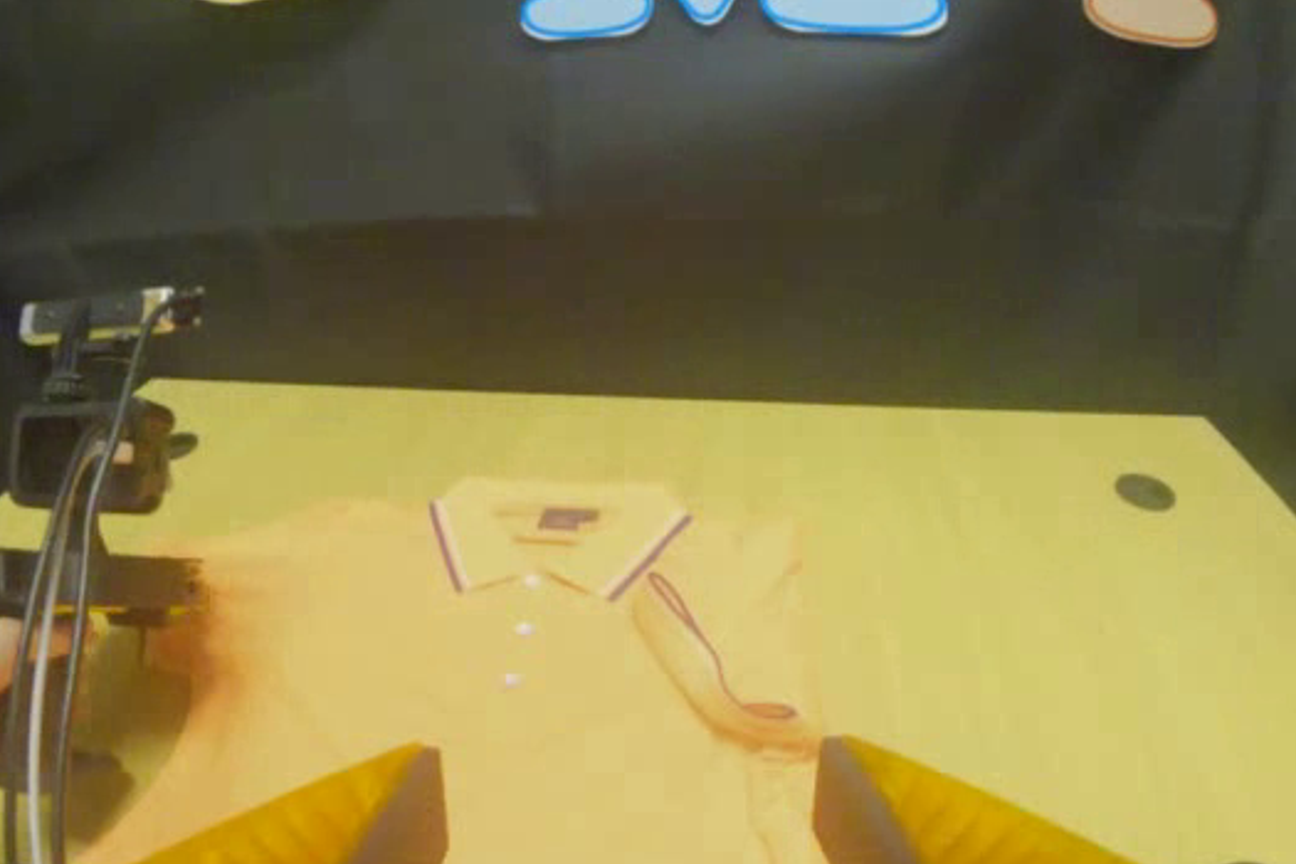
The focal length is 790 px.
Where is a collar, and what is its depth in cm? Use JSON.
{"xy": [497, 517], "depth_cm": 53.5}
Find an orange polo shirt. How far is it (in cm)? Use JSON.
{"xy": [541, 628], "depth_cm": 42.9}
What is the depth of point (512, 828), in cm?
30.4
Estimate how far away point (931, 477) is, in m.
0.576
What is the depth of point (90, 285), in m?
0.727
